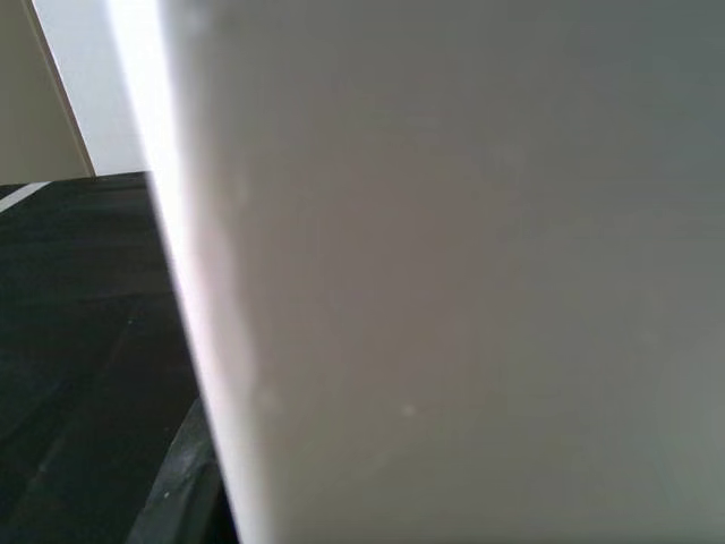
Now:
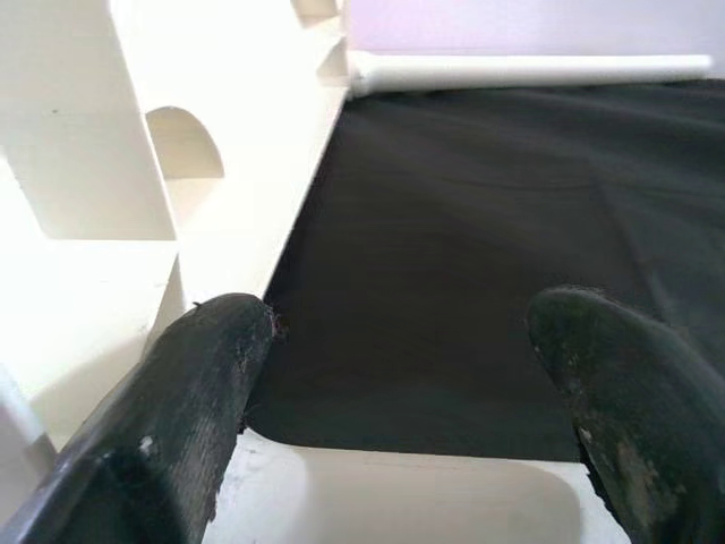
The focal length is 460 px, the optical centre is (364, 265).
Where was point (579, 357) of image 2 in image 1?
on the gripper
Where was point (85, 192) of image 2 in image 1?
out of view
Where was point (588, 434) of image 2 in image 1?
on the gripper
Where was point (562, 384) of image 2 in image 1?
on the gripper
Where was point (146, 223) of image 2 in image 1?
out of view
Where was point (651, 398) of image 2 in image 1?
on the gripper
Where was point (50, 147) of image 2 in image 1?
out of view
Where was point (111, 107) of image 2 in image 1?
out of view
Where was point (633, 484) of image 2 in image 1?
on the gripper
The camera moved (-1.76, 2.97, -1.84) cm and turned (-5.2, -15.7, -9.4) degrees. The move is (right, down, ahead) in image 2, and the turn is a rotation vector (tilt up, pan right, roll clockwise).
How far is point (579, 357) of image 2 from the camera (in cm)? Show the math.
In image 1: it moves with the camera, so can't triangulate
Estimated depth ~ 8.0 cm
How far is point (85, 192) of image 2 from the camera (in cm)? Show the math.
In image 1: out of view, so can't triangulate
Estimated depth ~ 9.0 cm
